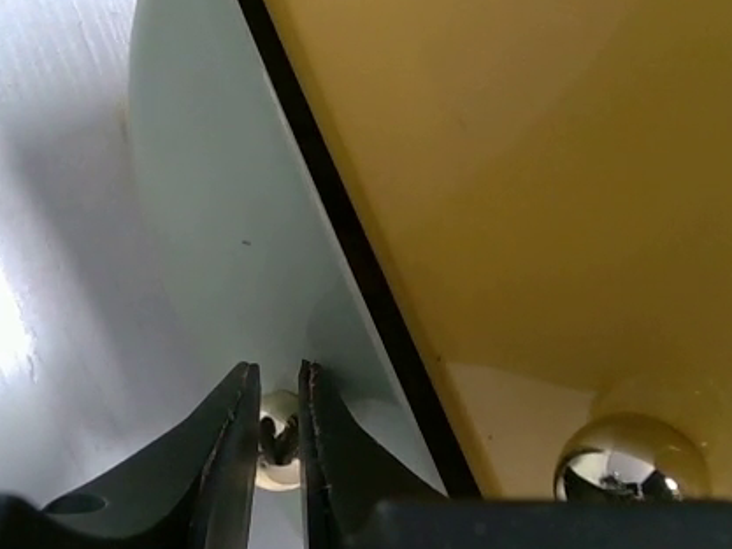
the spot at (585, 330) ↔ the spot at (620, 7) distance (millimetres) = 47
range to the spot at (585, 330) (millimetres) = 109
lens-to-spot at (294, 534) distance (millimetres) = 231
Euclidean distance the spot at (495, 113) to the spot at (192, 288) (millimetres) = 102
